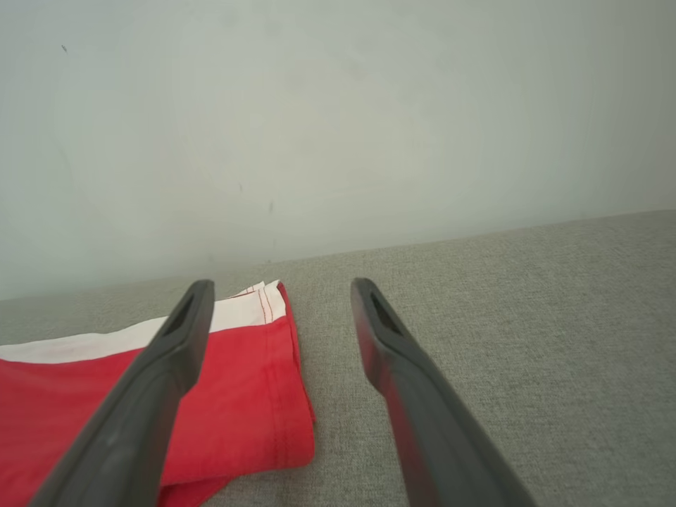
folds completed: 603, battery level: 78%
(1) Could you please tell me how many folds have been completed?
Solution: 603 folds
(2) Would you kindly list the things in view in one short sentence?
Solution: A folded red cloth with a white band, a grey surface, a pale wall and two dark gripper fingers are in view.
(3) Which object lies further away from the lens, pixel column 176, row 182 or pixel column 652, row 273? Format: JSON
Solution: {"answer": "pixel column 176, row 182"}
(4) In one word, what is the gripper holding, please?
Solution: Nothing
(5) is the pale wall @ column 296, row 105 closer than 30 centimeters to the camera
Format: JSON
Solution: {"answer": false}
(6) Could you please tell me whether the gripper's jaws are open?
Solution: Yes, they are open.
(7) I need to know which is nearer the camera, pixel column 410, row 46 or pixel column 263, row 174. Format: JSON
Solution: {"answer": "pixel column 410, row 46"}
